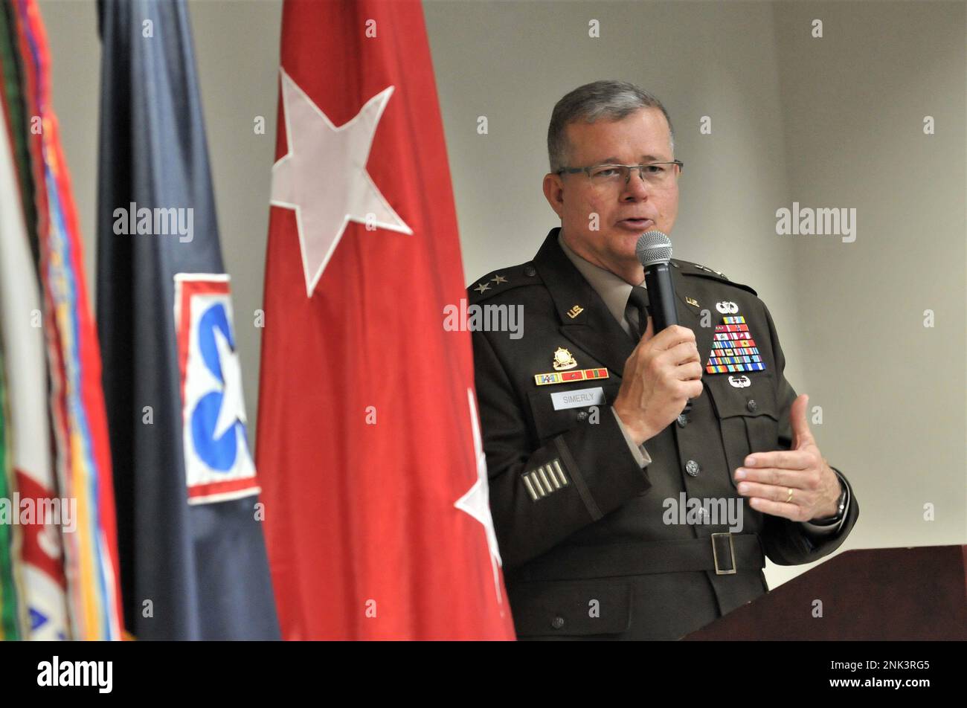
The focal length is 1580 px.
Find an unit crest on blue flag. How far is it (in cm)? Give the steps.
Position in the image: (212, 391)
Edges: (198, 275), (222, 499)
Apparent size = √((222 − 198)² + (499 − 275)²) = 225 px
Real size ≈ 21.8 cm
Depth = focal length × real size ÷ apparent size = 1580 × 21.8 ÷ 225 = 153.1 cm
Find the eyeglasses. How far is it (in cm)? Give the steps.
Position in the image: (625, 174)
Edges: (556, 173), (680, 173)
Apparent size = 680 − 556 = 124 px
Real size ≈ 16.5 cm
Depth = focal length × real size ÷ apparent size = 1580 × 16.5 ÷ 124 = 210.2 cm
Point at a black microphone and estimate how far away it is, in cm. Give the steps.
Position in the image: (657, 282)
Edges: (650, 231), (683, 411)
Apparent size = √((683 − 650)² + (411 − 231)²) = 183 px
Real size ≈ 21.6 cm
Depth = focal length × real size ÷ apparent size = 1580 × 21.6 ÷ 183 = 186.5 cm
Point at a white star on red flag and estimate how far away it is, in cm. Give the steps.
Position in the image: (328, 175)
Edges: (283, 68), (310, 295)
Apparent size = √((310 − 283)² + (295 − 68)²) = 229 px
Real size ≈ 23.7 cm
Depth = focal length × real size ÷ apparent size = 1580 × 23.7 ÷ 229 = 163.5 cm
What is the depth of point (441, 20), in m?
2.659
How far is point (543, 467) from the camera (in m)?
1.878
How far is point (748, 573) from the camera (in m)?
1.978
